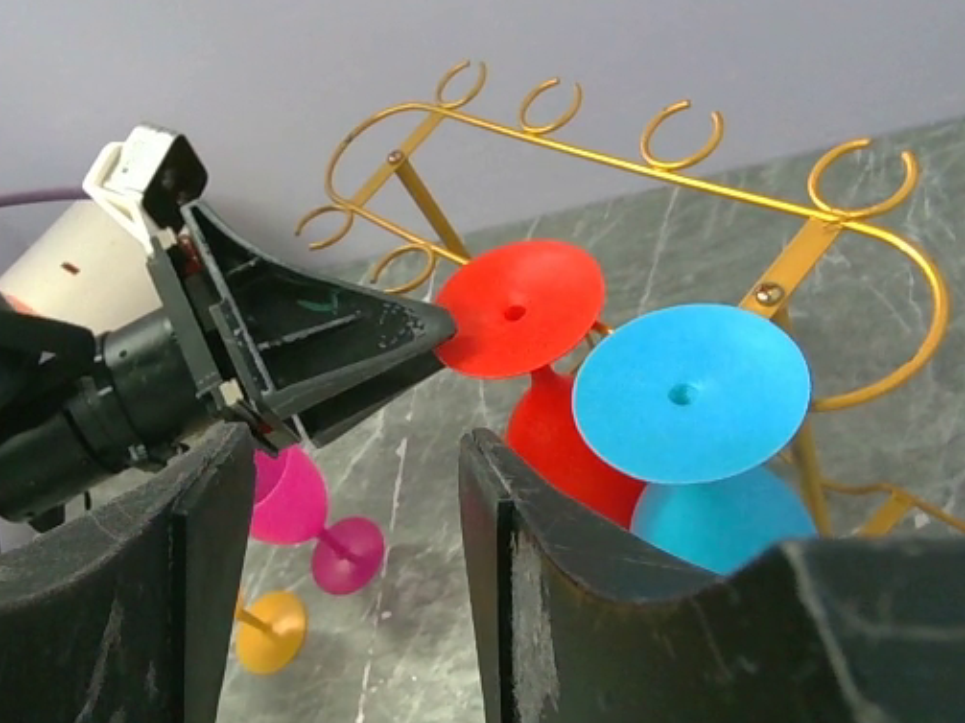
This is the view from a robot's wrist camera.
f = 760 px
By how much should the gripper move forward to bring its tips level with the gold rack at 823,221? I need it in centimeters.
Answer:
12.9 centimeters
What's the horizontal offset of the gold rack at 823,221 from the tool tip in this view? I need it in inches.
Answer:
6.4 inches right
